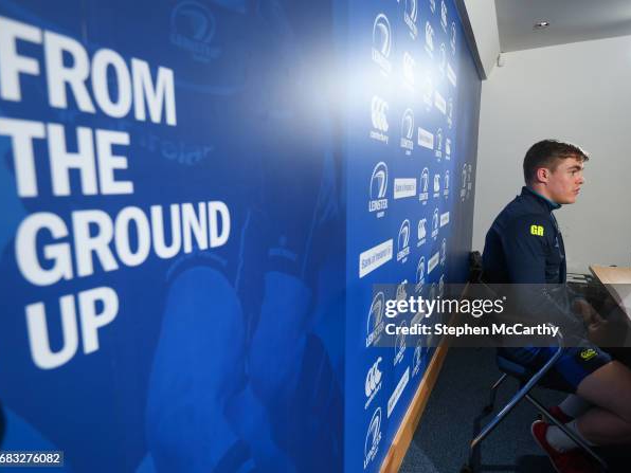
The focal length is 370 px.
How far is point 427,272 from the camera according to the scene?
87.6 inches

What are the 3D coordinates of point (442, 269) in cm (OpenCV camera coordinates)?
(92, 24, 273)

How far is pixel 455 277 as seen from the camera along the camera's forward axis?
11.2ft

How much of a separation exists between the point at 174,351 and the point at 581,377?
154cm

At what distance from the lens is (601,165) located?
4051 millimetres

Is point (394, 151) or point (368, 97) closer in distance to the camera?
point (368, 97)

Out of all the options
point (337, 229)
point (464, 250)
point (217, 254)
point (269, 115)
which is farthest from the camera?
point (464, 250)

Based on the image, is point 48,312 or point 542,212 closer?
point 48,312

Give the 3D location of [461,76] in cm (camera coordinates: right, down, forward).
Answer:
(113, -125, 292)

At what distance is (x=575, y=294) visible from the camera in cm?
223

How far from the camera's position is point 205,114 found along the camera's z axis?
621mm

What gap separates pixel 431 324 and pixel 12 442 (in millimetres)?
2348

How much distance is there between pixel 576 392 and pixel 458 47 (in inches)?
91.8

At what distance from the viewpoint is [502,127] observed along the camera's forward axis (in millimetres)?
4377

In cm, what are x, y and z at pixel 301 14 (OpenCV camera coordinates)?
(-3, -51, 85)

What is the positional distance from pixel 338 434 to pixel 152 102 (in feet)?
3.41

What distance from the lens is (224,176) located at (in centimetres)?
67

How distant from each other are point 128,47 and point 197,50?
0.13m

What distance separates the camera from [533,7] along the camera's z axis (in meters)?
3.16

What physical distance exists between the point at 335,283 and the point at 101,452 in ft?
2.22

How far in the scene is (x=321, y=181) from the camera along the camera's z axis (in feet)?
3.13

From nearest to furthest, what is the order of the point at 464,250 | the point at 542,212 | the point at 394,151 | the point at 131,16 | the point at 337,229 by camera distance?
the point at 131,16, the point at 337,229, the point at 394,151, the point at 542,212, the point at 464,250

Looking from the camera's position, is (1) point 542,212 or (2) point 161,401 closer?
(2) point 161,401
